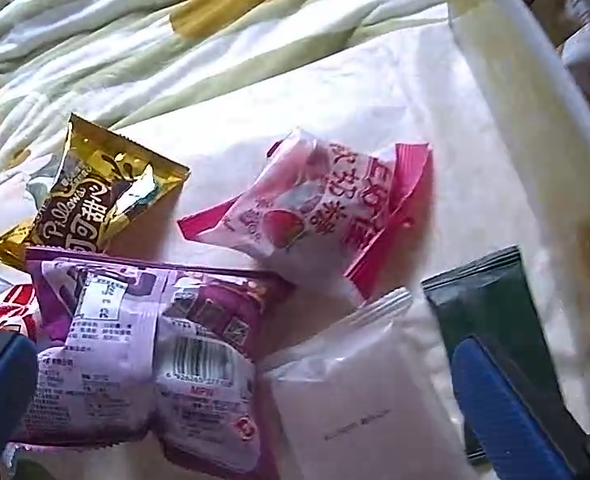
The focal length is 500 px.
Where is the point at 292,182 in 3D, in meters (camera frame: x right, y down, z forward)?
(-0.001, -0.028, 0.242)

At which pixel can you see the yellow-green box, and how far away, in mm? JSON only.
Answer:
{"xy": [548, 99], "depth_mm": 158}

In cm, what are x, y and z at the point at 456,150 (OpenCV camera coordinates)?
(9.5, -5.1, 27.7)

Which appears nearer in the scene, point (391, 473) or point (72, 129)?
point (391, 473)

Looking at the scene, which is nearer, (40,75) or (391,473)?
(391,473)

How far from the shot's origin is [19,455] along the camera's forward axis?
0.263 m

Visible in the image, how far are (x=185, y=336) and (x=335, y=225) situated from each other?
0.091 meters

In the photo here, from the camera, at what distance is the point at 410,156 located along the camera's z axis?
10.65 inches

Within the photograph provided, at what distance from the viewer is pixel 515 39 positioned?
0.170 meters

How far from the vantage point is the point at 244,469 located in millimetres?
195

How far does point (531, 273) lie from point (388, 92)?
0.148 meters

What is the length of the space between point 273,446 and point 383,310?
8.3 centimetres

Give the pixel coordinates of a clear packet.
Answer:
(369, 423)

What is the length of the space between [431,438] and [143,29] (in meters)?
0.727

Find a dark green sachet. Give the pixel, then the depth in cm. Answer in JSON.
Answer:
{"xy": [491, 318], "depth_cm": 22.3}

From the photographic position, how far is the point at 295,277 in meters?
0.250

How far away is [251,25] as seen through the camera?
61.7 centimetres

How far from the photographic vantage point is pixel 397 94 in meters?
0.307

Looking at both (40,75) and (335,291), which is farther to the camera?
(40,75)

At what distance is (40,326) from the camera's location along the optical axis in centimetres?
23.6
